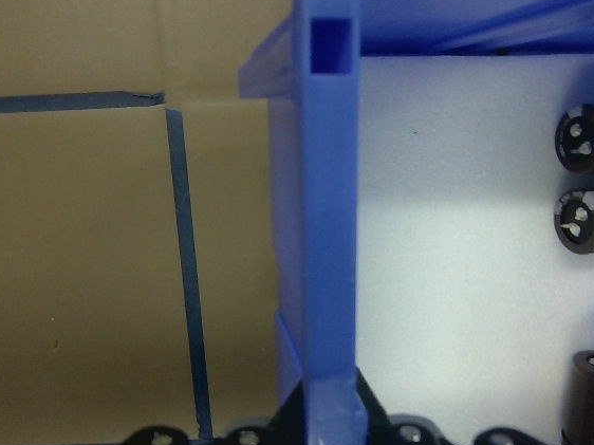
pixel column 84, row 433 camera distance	343 mm
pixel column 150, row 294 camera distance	325 mm
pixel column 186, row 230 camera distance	318 mm
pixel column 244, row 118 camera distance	306 mm
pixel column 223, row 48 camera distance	299 mm
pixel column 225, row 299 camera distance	326 mm
